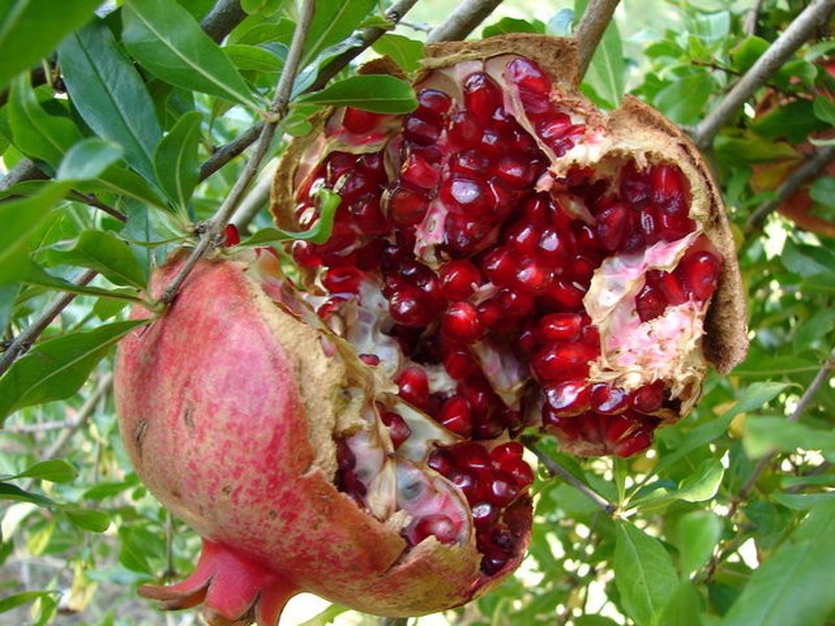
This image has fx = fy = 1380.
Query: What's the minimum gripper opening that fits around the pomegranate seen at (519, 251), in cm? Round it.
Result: Approx. 9 cm.
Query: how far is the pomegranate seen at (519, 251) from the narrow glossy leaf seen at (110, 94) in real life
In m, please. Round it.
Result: Approx. 0.10 m.
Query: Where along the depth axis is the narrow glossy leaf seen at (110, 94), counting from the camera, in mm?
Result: Approx. 286 mm.
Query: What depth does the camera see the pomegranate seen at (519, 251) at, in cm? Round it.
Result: Approx. 33 cm.
